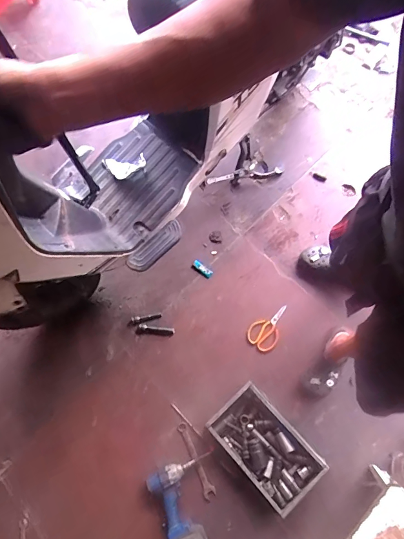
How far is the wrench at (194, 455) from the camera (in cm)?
125.9
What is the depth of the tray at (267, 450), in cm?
123.0
